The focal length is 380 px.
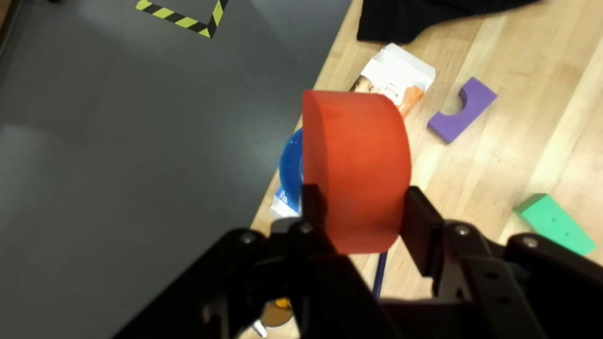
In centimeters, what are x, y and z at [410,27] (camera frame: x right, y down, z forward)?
(14.8, -19.3, 52.1)

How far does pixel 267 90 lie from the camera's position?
1.74m

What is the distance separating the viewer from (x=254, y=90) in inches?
69.21

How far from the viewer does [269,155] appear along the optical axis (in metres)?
1.73

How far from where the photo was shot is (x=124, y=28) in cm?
199.0

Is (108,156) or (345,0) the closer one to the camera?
(345,0)

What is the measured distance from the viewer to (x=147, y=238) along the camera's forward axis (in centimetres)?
190.6

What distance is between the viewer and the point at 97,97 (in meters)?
2.03

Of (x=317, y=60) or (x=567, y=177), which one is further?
(x=317, y=60)

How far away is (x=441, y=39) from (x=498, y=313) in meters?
0.52

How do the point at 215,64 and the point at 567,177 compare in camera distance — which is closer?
the point at 567,177

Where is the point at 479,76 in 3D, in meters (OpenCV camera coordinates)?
(0.239, -0.126, 0.519)

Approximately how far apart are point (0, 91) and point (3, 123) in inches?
8.02

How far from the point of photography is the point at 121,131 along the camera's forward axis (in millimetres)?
1973

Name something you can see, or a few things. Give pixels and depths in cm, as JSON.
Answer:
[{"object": "red block", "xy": [358, 164], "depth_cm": 15.7}, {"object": "blue bowl", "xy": [289, 168], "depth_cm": 50.5}]

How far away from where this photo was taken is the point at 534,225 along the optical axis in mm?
456

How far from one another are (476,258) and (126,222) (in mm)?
2089

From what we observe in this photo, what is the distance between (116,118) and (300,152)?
5.866 feet
